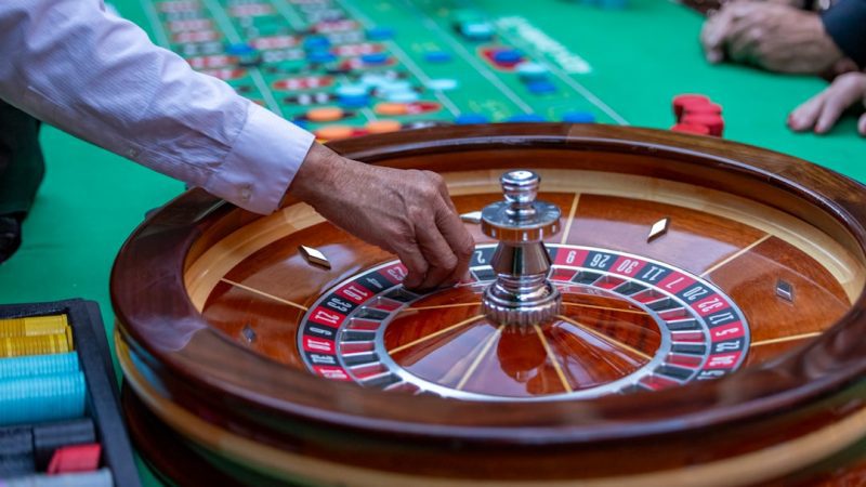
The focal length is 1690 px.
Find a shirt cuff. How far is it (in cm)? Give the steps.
Location: (261, 161)
Edges: (233, 202), (288, 121)
Apparent span = √((288 - 233)² + (202 - 121)²) = 98 px
True span ≈ 9.8 cm
Depth = focal length · true span / apparent span = 1690 · 9.8 / 98 = 169.0 cm
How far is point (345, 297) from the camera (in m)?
1.762
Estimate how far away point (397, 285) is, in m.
1.799
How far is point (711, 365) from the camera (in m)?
1.569
